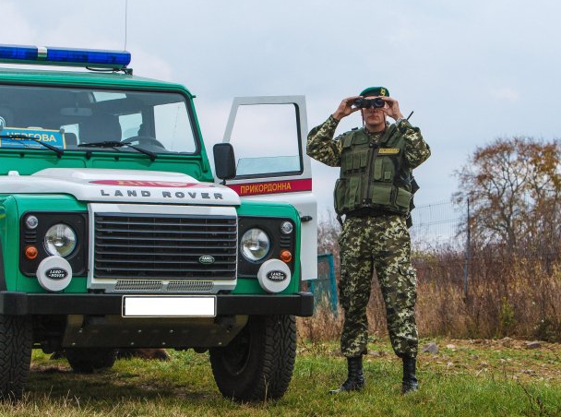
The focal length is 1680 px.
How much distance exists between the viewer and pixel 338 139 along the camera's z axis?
11.9 metres

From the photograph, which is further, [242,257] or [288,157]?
[288,157]

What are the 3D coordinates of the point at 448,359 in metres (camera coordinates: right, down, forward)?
(1.61, 1.44, 16.06)

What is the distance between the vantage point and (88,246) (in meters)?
9.54

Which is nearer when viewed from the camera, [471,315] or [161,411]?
[161,411]

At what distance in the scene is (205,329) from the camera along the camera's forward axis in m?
10.3

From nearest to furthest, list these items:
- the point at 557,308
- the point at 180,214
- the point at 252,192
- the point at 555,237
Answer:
the point at 180,214 < the point at 252,192 < the point at 557,308 < the point at 555,237

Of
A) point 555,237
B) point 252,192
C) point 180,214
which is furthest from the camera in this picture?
point 555,237

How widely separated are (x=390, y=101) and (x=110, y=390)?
296 cm

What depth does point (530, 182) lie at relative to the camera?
78402 mm

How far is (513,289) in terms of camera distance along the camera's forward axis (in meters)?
20.9

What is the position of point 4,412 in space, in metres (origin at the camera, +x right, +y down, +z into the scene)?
(-1.55, 1.15, 9.43)

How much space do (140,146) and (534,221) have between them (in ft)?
84.6

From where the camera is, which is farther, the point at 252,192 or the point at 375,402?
the point at 252,192

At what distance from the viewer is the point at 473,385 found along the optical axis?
11.3 m

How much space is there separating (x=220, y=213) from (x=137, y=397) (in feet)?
6.56

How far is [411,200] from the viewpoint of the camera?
11.5 meters

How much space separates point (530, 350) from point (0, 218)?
975 cm

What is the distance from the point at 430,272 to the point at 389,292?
44.8 feet

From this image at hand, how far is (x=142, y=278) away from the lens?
9743mm

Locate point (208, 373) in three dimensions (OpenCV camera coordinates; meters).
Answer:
(-0.59, 1.35, 13.73)

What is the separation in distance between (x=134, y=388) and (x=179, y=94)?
7.28 ft

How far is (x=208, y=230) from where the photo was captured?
1001 centimetres
